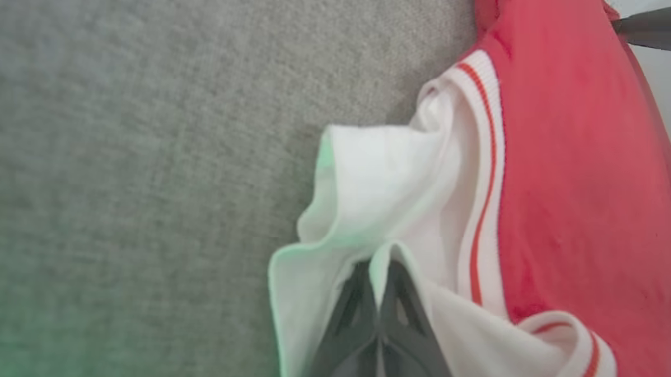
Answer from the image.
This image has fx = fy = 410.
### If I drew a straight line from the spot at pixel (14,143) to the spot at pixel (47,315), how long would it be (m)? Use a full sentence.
The spot at pixel (14,143) and the spot at pixel (47,315) sit about 0.023m from each other.

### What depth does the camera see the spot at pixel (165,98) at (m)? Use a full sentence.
Looking through the camera, the spot at pixel (165,98) is about 0.067m away.

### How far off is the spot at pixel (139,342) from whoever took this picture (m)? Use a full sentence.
Relative to the camera, the spot at pixel (139,342) sits at a depth of 0.061m.

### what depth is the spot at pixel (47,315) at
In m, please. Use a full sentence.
Relative to the camera, the spot at pixel (47,315) sits at a depth of 0.056m.

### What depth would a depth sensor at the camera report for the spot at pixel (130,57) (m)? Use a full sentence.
By my estimate, the spot at pixel (130,57) is 0.066m from the camera.

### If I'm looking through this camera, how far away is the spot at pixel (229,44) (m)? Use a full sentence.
In camera coordinates, the spot at pixel (229,44) has a depth of 0.075m.

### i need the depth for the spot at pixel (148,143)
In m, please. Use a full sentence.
The photo places the spot at pixel (148,143) at a depth of 0.065m.

